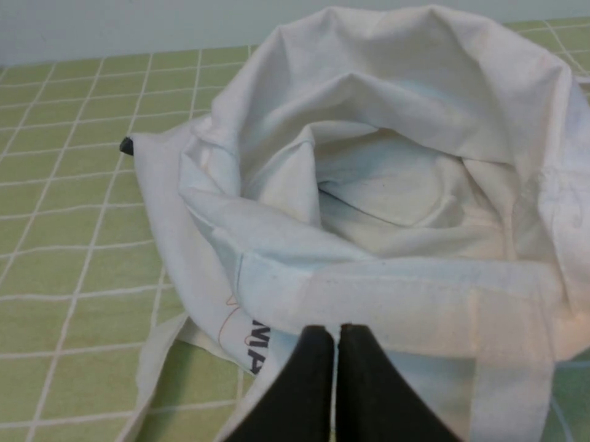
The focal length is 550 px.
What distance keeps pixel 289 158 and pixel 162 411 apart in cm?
13.7

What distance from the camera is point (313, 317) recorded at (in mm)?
207

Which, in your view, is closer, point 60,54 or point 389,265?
point 389,265

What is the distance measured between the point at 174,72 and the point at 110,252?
0.757 ft

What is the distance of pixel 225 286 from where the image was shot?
275 millimetres

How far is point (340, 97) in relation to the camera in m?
0.311

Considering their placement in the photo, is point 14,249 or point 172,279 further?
point 14,249

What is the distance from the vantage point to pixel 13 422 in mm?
262

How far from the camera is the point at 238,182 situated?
0.863 ft

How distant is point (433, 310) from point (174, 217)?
0.543 feet

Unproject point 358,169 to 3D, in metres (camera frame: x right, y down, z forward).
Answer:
(0.039, -0.032, 0.340)

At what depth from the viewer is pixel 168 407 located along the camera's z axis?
260mm

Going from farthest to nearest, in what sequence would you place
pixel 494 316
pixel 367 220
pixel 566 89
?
pixel 367 220, pixel 566 89, pixel 494 316

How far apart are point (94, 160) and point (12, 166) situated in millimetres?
59

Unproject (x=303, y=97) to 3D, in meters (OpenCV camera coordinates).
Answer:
(0.005, -0.067, 0.304)

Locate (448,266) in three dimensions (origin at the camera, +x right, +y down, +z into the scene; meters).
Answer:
(0.057, 0.017, 0.201)

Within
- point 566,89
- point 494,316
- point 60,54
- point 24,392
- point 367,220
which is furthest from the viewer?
point 60,54

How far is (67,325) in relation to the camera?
30.2 centimetres

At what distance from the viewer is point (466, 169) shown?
32.0 centimetres

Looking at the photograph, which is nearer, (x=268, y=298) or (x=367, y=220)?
(x=268, y=298)

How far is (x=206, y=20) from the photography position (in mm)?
526

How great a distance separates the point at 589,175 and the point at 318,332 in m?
0.155

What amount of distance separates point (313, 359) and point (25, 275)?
0.937 feet
